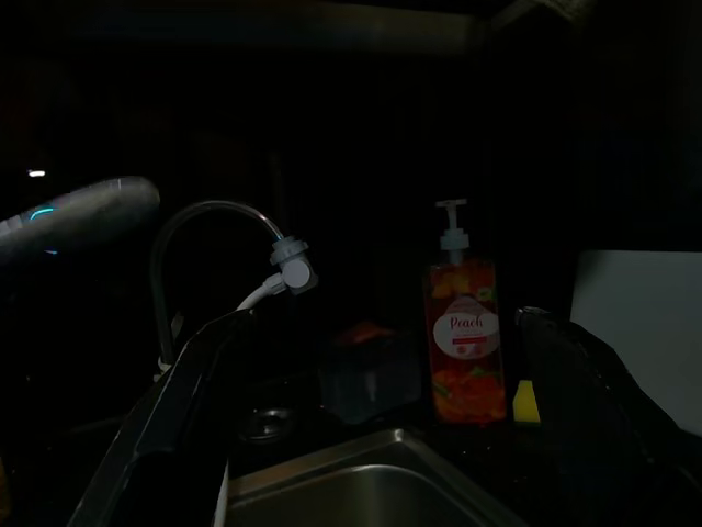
Prompt: From this vantage point, how far off is the spot at pixel column 437, row 416?
Response: about 54.3 centimeters

Prompt: distance from the spot at pixel column 100, row 489 to the spot at pixel column 294, row 253?
Response: about 39.9 centimeters

Prompt: does the camera sit more than 27 centimeters from the spot at pixel column 400, row 392
Response: yes

Prompt: Along the viewing direction, how far away is the spot at pixel column 389, row 448?
Response: about 54.5 centimeters

Prompt: Depth of the spot at pixel column 294, row 253 from the viewer?
Response: about 45.6 centimeters

Prompt: distance camera the spot at pixel column 471, row 509
Response: about 42.3 centimeters

Prompt: How much greater is the camera distance to the spot at pixel column 684, row 363 than to the spot at pixel column 100, row 489?
Response: about 40.8 centimeters

Prompt: The spot at pixel column 471, row 509 is how far from the spot at pixel column 389, row 448?
Response: about 13.9 centimeters

